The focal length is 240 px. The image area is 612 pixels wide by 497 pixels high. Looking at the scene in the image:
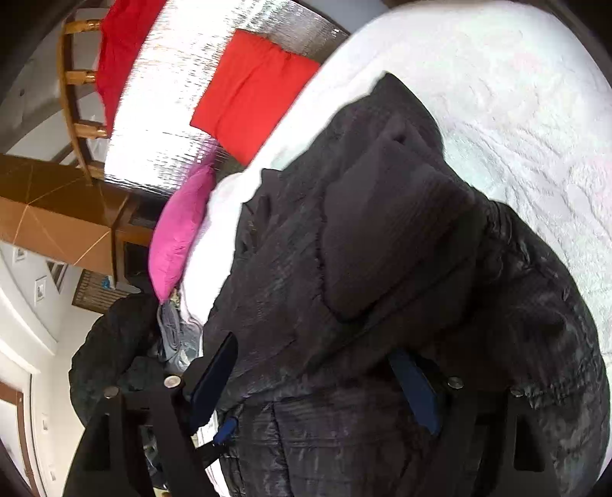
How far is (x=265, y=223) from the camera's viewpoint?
32.1 centimetres

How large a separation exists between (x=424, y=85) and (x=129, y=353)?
97.8cm

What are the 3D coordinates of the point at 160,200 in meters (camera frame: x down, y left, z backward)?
(-0.321, 0.698, -0.910)

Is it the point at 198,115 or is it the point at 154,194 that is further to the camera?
the point at 154,194

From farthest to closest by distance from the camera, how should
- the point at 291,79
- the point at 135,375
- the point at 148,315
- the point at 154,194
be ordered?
1. the point at 154,194
2. the point at 148,315
3. the point at 135,375
4. the point at 291,79

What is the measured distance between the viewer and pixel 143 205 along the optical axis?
867 mm

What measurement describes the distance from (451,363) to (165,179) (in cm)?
111.8

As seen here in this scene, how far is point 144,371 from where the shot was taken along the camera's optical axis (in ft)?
1.975

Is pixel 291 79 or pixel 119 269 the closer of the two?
pixel 291 79

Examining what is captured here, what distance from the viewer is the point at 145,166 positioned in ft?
2.489

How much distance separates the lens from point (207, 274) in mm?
612

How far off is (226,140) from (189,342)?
2.231 ft

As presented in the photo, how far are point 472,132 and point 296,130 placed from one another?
29.5cm

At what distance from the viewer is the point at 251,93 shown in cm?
52.3

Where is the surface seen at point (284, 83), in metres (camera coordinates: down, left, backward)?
(-0.491, 0.068, -0.478)

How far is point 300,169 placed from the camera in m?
0.263

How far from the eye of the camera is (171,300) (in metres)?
0.727

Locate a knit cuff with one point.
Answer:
(394, 237)
